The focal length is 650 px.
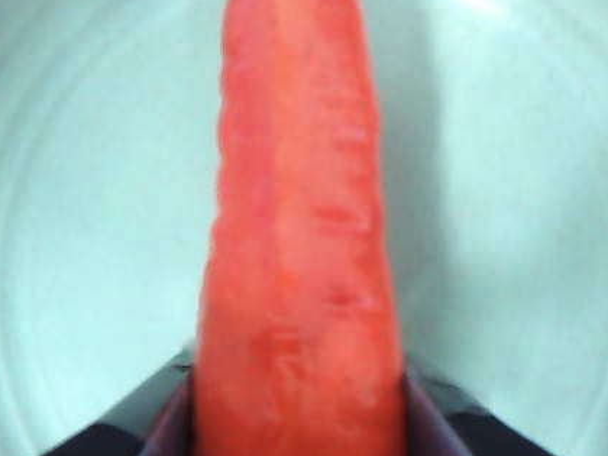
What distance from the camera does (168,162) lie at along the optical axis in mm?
158

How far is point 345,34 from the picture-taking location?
0.118 metres

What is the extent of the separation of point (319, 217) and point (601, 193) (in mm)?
66

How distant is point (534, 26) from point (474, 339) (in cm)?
6.9

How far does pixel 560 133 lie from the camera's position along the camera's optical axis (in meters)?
0.141

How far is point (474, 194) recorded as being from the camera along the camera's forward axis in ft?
0.472

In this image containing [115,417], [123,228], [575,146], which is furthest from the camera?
[123,228]

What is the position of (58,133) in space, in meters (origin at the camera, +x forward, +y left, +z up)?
(0.165, 0.062, 0.024)

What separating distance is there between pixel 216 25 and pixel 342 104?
0.058m

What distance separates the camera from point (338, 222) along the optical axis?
110 mm

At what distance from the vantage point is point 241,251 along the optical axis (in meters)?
0.109

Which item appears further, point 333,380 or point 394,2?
point 394,2

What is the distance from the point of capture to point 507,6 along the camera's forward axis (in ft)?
0.469

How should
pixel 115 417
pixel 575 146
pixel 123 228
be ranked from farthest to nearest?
1. pixel 123 228
2. pixel 575 146
3. pixel 115 417

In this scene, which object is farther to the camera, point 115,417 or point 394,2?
point 394,2

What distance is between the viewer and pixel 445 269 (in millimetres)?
144

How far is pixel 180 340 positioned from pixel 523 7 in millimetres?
108

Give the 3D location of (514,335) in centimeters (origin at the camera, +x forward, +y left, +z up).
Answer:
(14.0, -4.5, -2.3)

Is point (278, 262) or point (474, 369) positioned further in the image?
point (474, 369)

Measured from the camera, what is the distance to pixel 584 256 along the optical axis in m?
0.138

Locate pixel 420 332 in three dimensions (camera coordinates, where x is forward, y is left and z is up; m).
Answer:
(0.145, -0.026, -0.023)

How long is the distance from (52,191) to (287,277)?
87 mm
